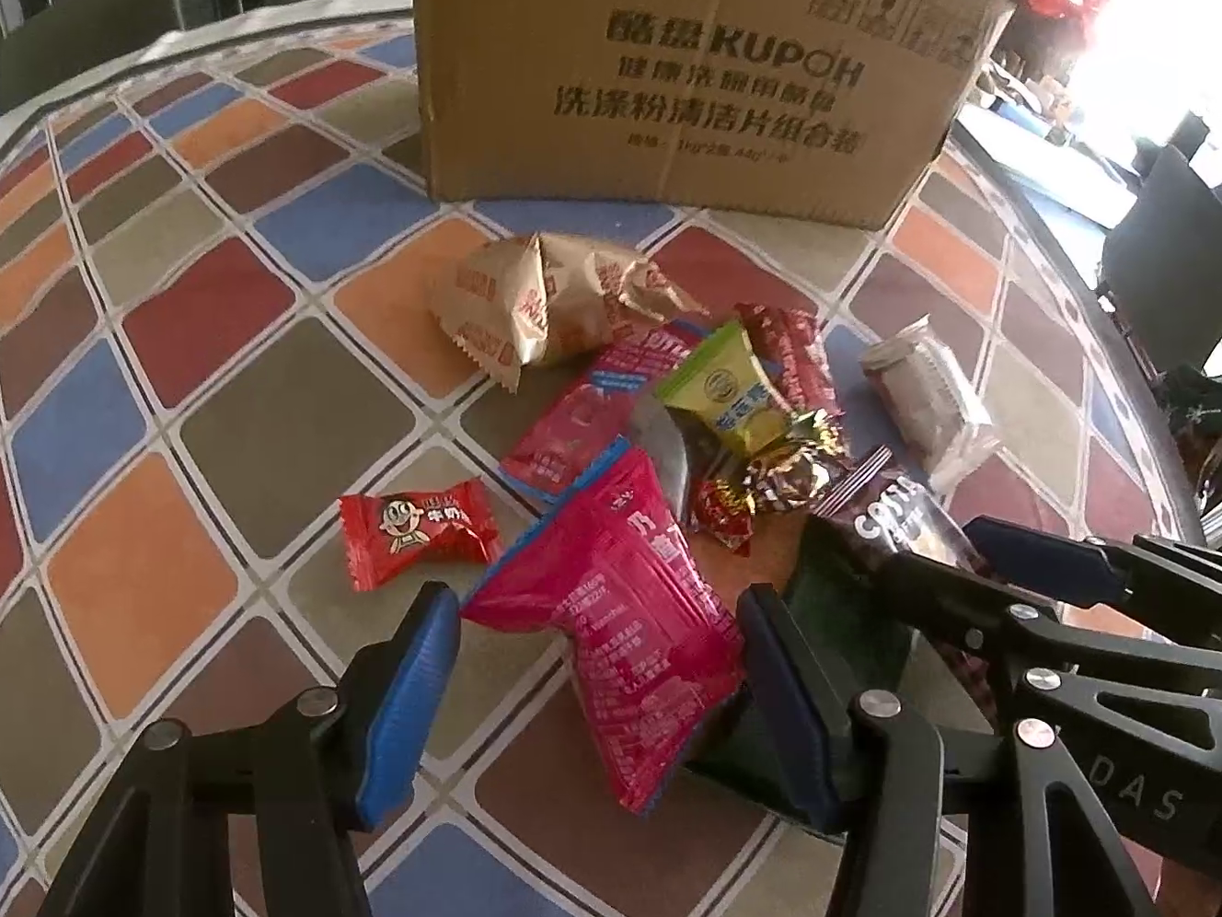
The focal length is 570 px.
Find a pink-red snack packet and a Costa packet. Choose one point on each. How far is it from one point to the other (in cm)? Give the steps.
Pink-red snack packet: pixel (605, 569), depth ≈ 11.5 cm
Costa packet: pixel (529, 298), depth ≈ 15.4 cm
Gap across the image ≈ 7.0 cm
Depth gap = 15.4 - 11.5 = 3.9 cm
Distance = √(gap across the image² + depth gap²) = √(7.0² + 3.9²) = 8.0 cm
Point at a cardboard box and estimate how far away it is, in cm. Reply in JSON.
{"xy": [621, 29], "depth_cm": 15.6}
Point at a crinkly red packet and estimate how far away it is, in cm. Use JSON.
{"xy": [391, 531], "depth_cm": 13.7}
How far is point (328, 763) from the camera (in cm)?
6.6
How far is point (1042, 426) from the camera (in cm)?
21.1
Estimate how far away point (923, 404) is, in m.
0.176
